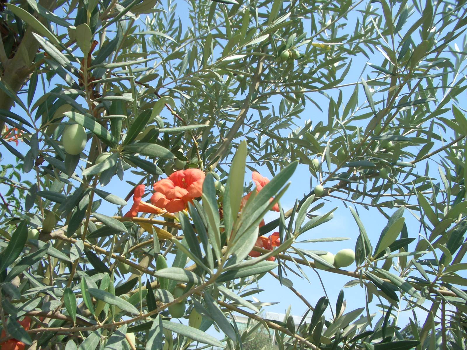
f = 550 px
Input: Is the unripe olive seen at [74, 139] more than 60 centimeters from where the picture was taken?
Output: No.
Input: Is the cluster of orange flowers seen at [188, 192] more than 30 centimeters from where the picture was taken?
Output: Yes.
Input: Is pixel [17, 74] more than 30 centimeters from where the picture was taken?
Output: Yes.
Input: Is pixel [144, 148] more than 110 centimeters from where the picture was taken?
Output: No.
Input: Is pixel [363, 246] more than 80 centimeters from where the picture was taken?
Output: No.
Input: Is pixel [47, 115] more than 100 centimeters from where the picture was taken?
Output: No.
